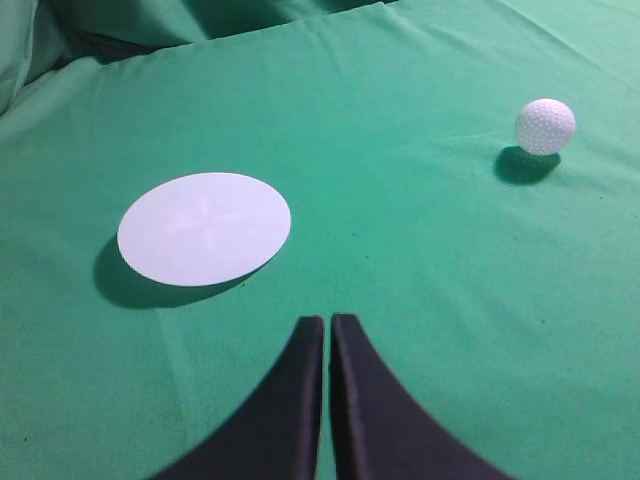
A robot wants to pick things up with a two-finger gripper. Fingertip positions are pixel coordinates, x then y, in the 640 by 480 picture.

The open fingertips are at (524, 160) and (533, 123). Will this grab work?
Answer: Yes

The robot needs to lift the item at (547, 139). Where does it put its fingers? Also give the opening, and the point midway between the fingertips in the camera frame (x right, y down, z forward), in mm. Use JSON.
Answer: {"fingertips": [[495, 143], [591, 141]], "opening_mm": 64, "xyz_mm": [163, -59, 363]}

